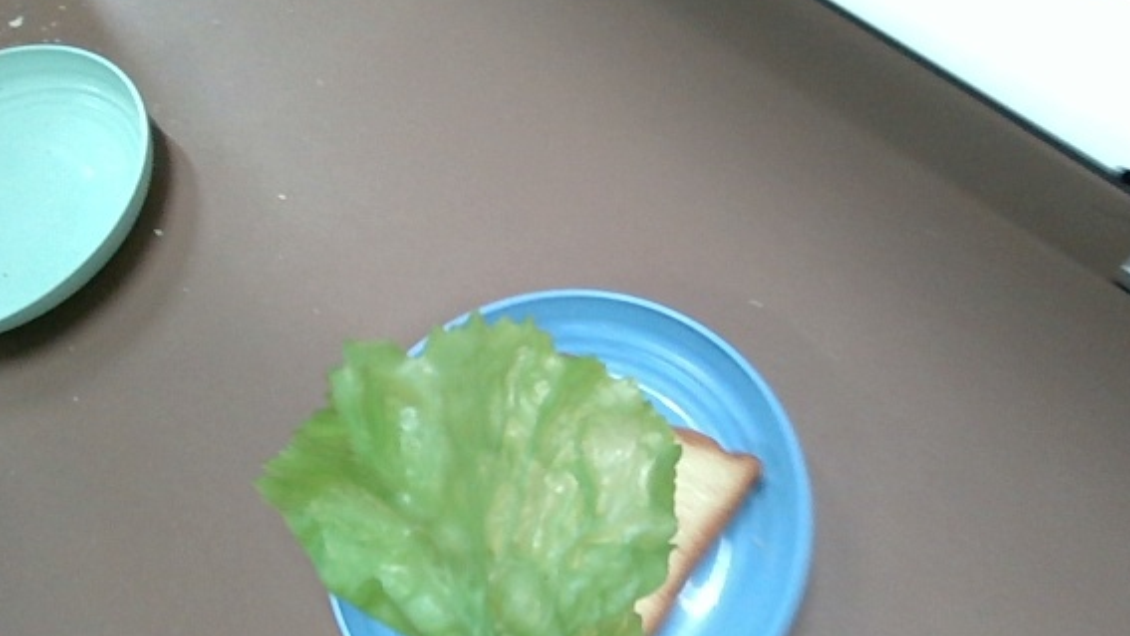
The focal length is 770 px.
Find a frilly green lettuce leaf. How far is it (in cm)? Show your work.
Position in the image: (475, 511)
Edge pixels: (329, 396), (636, 601)
Span in pixels = sqrt((636 - 329)**2 + (601 - 396)**2) = 369 px
Physical span ~ 7.4 cm
Depth = focal length * physical span / span in pixels = 770 * 7.4 / 369 = 15.4 cm
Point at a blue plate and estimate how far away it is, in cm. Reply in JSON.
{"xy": [748, 541], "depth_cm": 31.3}
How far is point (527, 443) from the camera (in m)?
0.154
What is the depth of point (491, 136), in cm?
41.8
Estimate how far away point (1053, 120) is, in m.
0.380
